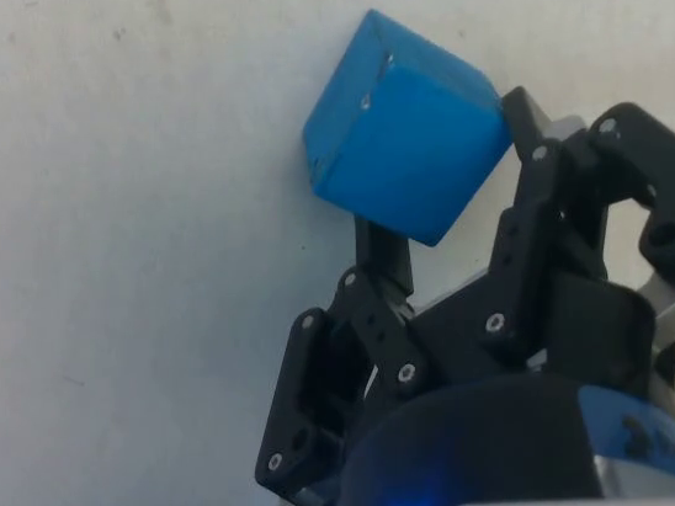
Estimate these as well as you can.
<question>Checking: how far is the spot at (285, 9) from the spot at (92, 147) in inches? Number only.</question>
<answer>3</answer>
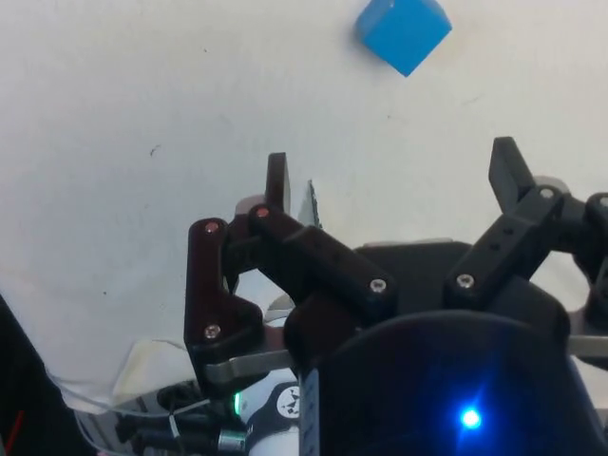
<question>Checking: how far is the spot at (366, 80) from the spot at (85, 313) in inches? Number only.</question>
<answer>17</answer>
